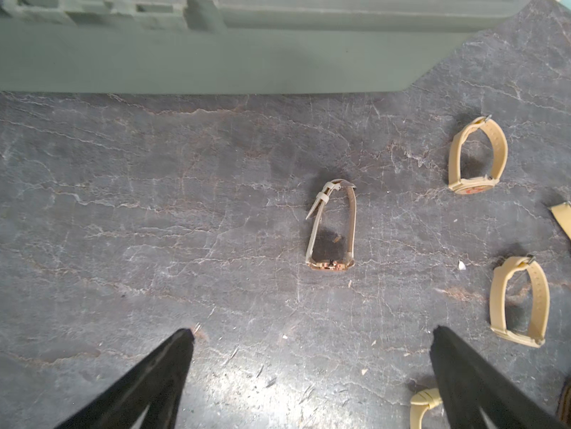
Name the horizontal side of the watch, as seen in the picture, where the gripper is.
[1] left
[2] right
[1]
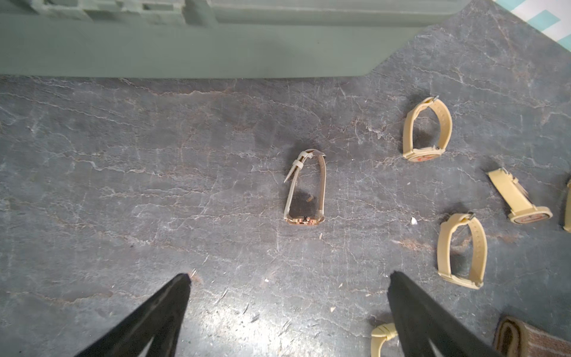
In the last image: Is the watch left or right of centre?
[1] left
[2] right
[2]
